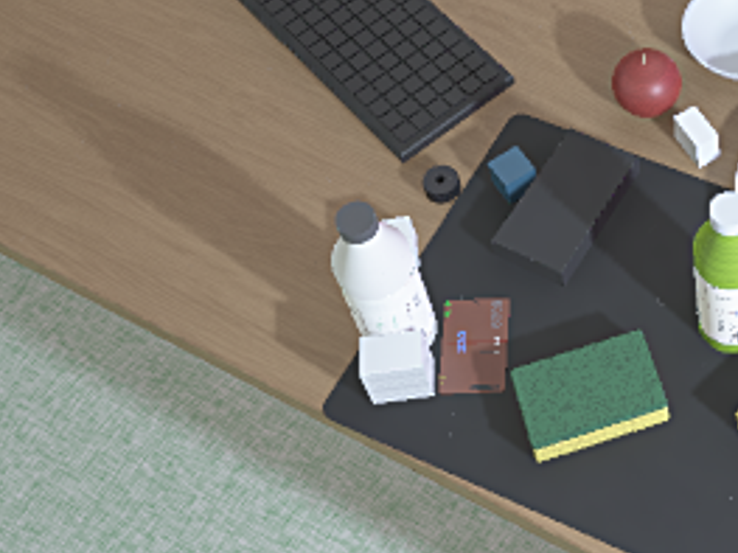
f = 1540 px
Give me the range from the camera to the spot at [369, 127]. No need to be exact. 5 ft
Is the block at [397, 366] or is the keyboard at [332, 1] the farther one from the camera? The keyboard
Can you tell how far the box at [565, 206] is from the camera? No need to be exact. 4 ft
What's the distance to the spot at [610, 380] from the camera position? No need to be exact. 4 ft
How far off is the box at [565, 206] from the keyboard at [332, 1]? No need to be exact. 1 ft
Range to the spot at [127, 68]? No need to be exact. 5 ft
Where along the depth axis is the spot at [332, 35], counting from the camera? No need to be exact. 5 ft
